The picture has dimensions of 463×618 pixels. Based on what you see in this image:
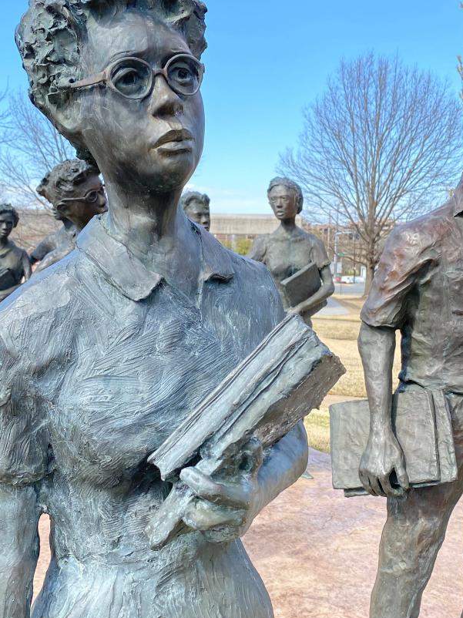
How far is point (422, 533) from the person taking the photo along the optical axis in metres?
2.91

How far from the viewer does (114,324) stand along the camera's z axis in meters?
1.21

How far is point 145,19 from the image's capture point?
1.21 m

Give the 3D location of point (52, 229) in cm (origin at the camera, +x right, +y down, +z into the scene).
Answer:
(-603, -268, 2429)

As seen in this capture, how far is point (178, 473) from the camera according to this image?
1121 millimetres

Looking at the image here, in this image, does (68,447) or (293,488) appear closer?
(68,447)

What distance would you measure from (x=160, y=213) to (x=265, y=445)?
0.43 m

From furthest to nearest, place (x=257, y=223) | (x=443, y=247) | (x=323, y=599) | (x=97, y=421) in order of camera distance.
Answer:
(x=257, y=223)
(x=323, y=599)
(x=443, y=247)
(x=97, y=421)

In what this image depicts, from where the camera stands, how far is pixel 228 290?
132cm

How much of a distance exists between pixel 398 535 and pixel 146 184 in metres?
2.19

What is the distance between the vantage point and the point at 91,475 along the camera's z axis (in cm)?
118

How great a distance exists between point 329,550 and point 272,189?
3.50 meters

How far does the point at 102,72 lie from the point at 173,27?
155 millimetres

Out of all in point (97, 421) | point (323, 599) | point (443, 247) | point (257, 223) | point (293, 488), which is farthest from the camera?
point (257, 223)

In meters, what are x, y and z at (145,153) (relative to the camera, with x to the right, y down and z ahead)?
(-0.14, -0.26, 1.19)

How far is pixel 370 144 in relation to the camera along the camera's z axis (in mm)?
18844

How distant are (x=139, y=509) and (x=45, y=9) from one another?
33.6 inches

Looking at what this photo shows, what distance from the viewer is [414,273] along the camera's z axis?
2.73m

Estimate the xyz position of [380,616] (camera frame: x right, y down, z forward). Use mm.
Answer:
(621, 1277, 3001)

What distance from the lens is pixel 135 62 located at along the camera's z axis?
1.18m

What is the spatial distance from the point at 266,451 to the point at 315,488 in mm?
5268

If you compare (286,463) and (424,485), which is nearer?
(286,463)

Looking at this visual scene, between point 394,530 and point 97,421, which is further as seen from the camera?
point 394,530
